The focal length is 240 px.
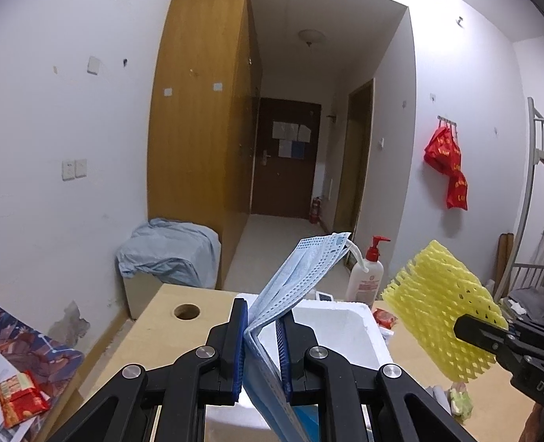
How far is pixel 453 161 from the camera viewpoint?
1330mm

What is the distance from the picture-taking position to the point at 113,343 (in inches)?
43.24

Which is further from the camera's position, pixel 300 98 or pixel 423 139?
pixel 300 98

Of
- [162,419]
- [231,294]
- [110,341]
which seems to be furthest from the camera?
[110,341]

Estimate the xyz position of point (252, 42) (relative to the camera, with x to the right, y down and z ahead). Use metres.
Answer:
(-0.171, -1.903, 2.052)

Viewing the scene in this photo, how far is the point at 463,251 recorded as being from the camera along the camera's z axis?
1638 millimetres

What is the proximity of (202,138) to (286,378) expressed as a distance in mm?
1666

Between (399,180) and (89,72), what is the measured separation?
6.814 ft

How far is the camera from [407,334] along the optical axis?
45.6 centimetres

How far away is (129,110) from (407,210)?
197.7cm

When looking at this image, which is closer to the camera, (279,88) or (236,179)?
(236,179)

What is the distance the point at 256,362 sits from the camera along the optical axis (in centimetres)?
9.2

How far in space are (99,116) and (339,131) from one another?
309.2 cm

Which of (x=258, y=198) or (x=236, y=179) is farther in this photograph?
(x=258, y=198)

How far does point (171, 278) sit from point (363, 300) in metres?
1.081

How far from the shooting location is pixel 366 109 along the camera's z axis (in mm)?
2354

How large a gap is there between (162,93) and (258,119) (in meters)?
2.635

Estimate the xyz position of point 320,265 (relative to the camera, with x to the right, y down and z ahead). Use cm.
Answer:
(2.6, 2.3, 12.4)

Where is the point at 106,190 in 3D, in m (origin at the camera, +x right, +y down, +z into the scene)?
(-0.914, -0.193, 1.111)

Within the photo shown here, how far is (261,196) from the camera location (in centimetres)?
424.3

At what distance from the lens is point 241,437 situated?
13.3 cm

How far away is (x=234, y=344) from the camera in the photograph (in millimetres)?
80

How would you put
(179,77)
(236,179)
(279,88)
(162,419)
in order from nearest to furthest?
1. (162,419)
2. (179,77)
3. (236,179)
4. (279,88)
